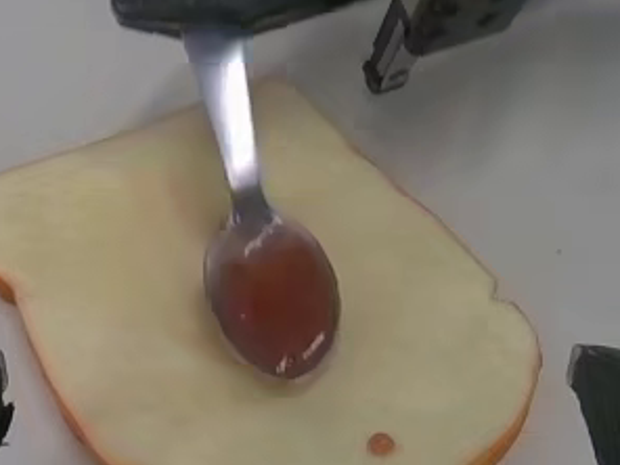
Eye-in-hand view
In the depth comparison of the thin silver spoon near (250, 237) and point (436, 176), the closer one is the thin silver spoon near (250, 237).
In the depth comparison of point (231, 122) and point (227, 438), the closer one is point (227, 438).
In the depth comparison of point (430, 185) and point (51, 409), the closer one is point (51, 409).
Looking through the camera, point (422, 32) is about 22.0 cm away.
The scene depth at point (235, 116) is 20.6 cm.
Between point (430, 185) and point (231, 122), the distance is 7.5 cm.
The actual distance between point (227, 438) and the thin silver spoon near (250, 237) is close to 4.9 cm.
